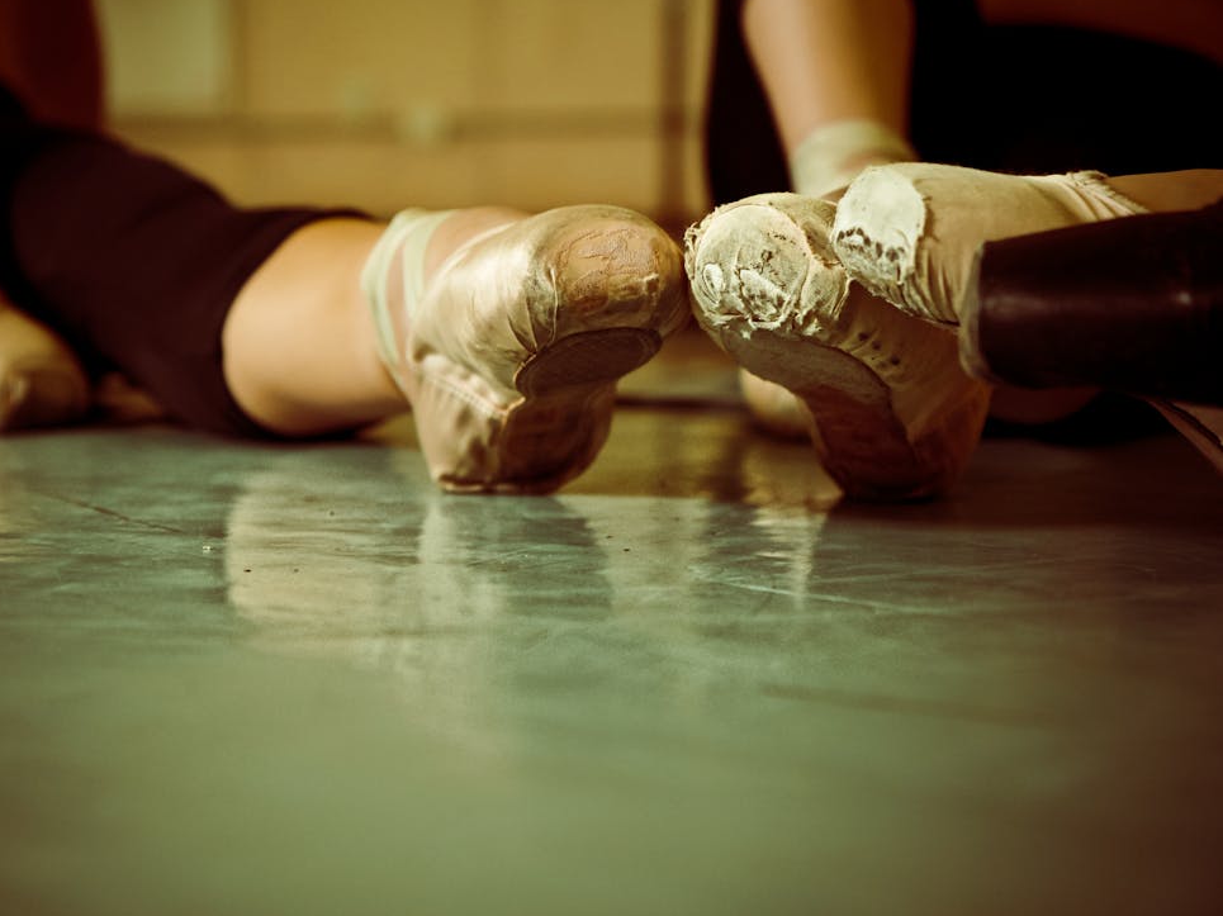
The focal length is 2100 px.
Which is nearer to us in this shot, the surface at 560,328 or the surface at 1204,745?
the surface at 1204,745

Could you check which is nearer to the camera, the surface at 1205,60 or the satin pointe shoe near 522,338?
the satin pointe shoe near 522,338

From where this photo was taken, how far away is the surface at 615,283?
95.7 cm

